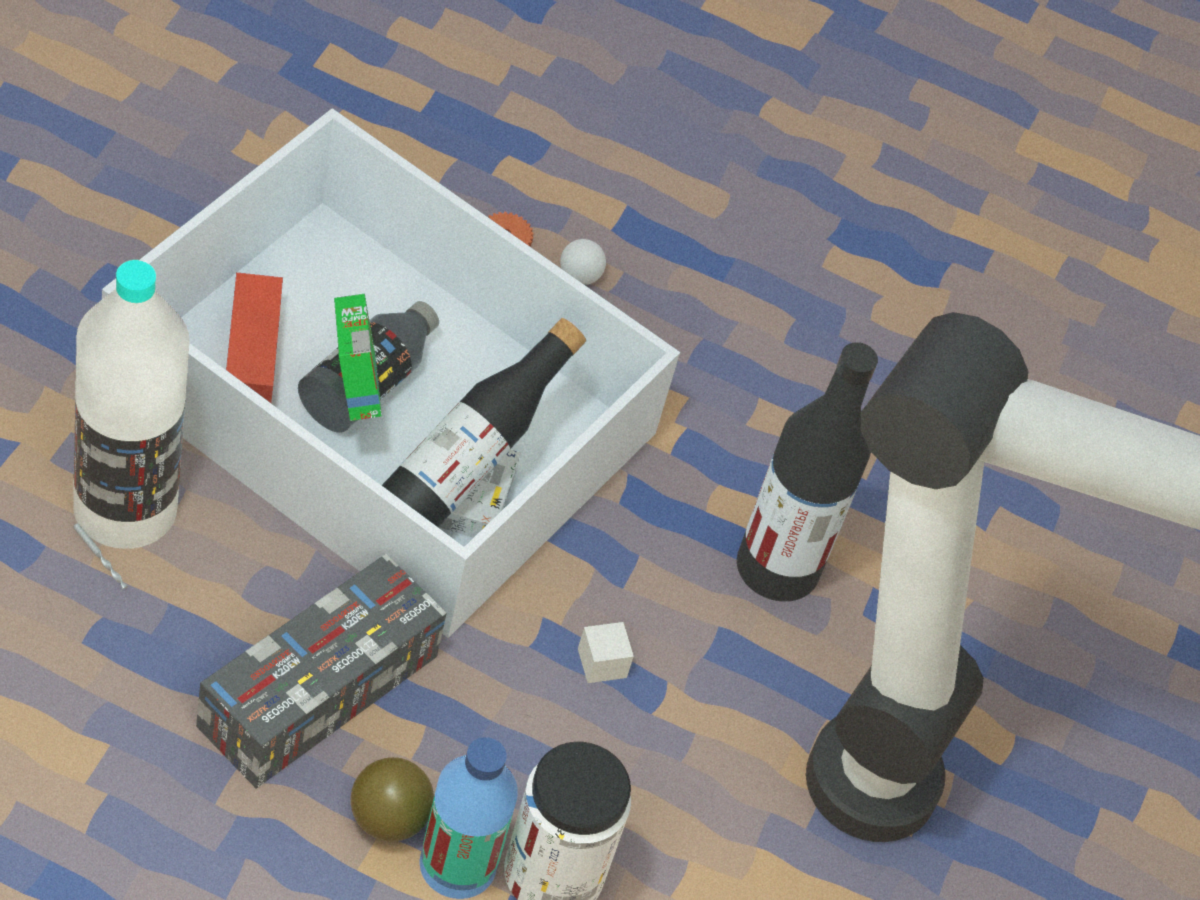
- Determine the distance from the ball at (392, 799) to the block at (255, 331).
- 0.48 m
- Now determine: the block at (255, 331) or pixel (1047, 477), which is farther from the camera?
- The block at (255, 331)
- please estimate depth for pixel (334, 525)
- 2.33 m
- please estimate depth for pixel (717, 54)
- 2.80 m
- Give the depth of the bottle at (809, 485) relative to the camera.
- 2.27 m
- Depth reading at pixel (874, 308)?
- 2.63 m
